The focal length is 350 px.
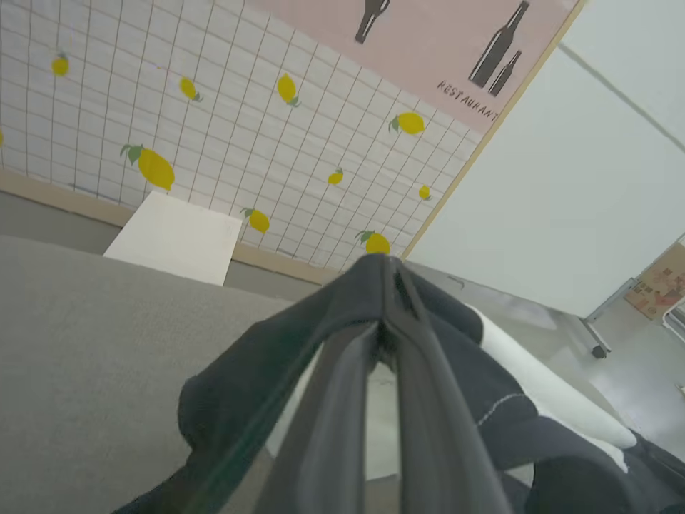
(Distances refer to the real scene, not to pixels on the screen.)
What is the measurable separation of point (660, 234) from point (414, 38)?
1400 millimetres

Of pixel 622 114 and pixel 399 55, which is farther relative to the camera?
pixel 622 114

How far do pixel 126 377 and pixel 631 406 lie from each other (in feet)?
6.537

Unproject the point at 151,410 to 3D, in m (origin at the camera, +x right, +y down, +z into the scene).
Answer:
(-0.168, 0.136, 0.320)

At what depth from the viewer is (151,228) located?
79.3 centimetres

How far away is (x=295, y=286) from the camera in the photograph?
1.056 metres

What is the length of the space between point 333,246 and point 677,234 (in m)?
1.483

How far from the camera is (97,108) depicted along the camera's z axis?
2.439 feet

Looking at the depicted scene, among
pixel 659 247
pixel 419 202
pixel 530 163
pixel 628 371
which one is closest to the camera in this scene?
pixel 419 202

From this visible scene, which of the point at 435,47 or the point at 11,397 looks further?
the point at 435,47

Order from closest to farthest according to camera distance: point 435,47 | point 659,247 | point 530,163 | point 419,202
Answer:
point 435,47 → point 419,202 → point 530,163 → point 659,247

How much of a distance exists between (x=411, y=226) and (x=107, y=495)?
856 mm

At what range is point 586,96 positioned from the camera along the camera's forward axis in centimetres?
96.9

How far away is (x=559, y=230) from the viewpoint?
129.1 centimetres

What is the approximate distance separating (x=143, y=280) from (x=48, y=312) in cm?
9.5

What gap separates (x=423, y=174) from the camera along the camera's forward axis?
0.890 metres

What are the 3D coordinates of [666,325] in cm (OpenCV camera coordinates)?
(254.5, 54.8, 253.8)

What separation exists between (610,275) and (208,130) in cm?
169.0

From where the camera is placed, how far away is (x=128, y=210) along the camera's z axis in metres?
0.902

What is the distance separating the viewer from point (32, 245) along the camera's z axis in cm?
40.6

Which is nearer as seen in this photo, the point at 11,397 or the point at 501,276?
the point at 11,397

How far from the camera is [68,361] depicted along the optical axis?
1.063 ft

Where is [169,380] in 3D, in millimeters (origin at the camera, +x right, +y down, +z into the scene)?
(-165, 118, 346)
